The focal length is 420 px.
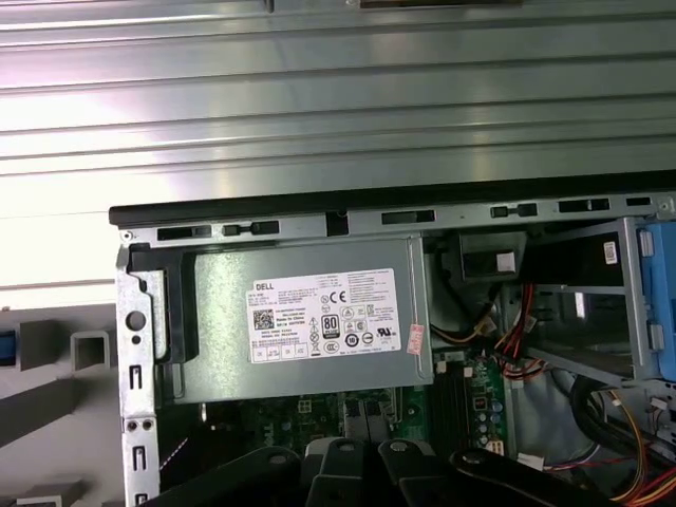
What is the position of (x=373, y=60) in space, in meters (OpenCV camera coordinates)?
(0.033, -0.185, 0.387)

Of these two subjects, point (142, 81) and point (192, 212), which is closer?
point (192, 212)

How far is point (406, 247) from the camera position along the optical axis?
218 mm

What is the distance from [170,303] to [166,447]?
0.244 feet

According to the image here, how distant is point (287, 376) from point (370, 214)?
0.092m

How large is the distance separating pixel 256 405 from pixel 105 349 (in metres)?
0.127

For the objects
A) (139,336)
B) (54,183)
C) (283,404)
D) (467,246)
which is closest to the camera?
(139,336)

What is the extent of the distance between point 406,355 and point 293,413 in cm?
16.9

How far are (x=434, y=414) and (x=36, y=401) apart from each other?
0.313 m

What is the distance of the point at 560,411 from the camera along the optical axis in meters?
0.369

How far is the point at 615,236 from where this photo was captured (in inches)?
9.02

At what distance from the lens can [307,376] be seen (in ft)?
0.702

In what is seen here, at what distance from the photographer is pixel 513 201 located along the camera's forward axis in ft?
0.693

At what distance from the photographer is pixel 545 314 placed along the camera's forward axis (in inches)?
14.18

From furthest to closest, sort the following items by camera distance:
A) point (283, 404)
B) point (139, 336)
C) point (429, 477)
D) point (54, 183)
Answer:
point (54, 183) > point (283, 404) > point (139, 336) > point (429, 477)

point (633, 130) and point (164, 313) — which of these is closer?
point (164, 313)

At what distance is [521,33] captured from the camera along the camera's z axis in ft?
1.284

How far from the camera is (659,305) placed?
8.32 inches

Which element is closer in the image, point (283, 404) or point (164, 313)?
point (164, 313)

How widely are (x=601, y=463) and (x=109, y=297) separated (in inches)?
17.79

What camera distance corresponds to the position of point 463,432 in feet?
1.136

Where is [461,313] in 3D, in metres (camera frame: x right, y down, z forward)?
(0.107, 0.047, 0.364)

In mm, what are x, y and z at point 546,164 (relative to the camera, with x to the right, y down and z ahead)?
(194, -88, 386)
